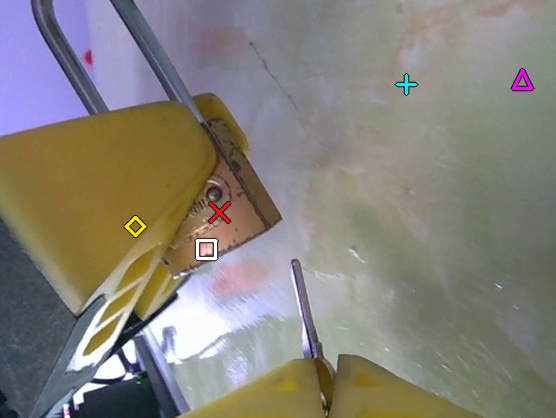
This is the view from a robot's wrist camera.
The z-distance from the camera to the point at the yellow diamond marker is 8 centimeters.
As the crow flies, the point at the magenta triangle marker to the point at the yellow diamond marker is 7 centimeters.
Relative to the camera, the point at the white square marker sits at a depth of 10 centimeters.
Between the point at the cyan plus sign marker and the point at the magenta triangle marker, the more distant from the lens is the point at the cyan plus sign marker.
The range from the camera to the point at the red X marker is 10 centimeters.
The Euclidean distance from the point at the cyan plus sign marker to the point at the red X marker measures 5 centimeters.
